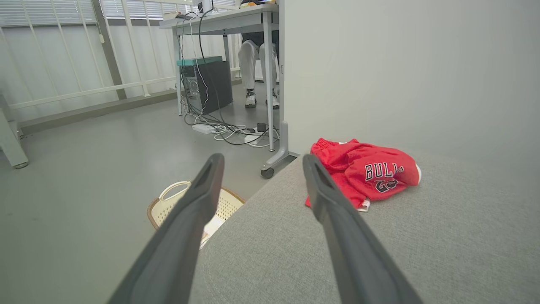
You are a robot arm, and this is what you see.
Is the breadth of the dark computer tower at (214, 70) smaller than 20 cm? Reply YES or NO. NO.
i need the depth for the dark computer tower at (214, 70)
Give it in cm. 195.3
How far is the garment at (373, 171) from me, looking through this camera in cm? 30.9
